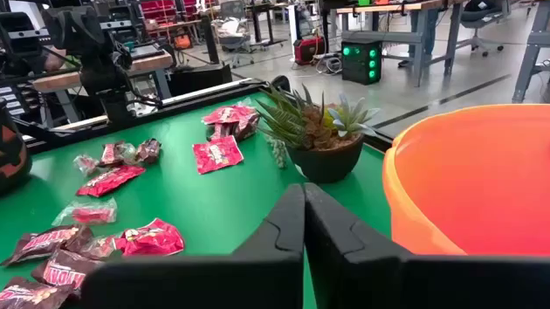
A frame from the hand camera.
Prompt: Is point (x=328, y=40) nearer to the camera than point (x=141, y=227), or the other way round?
Response: Point (x=141, y=227).

Prompt: Is point (x=433, y=82) nearer to the camera than point (x=175, y=74), or the other way round?
Response: Point (x=175, y=74).

Prompt: Is point (x=384, y=15) nearer to the camera than point (x=427, y=121), or the other way round?
Response: Point (x=427, y=121).

Prompt: Distance of point (x=366, y=67) from the lens? I need it in m. No need to be exact.
Response: Approx. 3.3 m.

